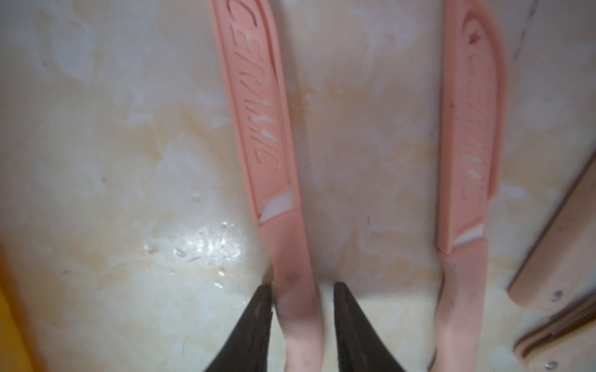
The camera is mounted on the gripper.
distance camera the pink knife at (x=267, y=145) 7.4 centimeters
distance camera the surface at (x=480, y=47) 7.0 centimeters
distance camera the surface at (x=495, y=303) 10.3 centimeters
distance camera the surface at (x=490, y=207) 8.8 centimeters
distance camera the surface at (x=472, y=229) 8.5 centimeters
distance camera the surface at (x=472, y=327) 9.9 centimeters
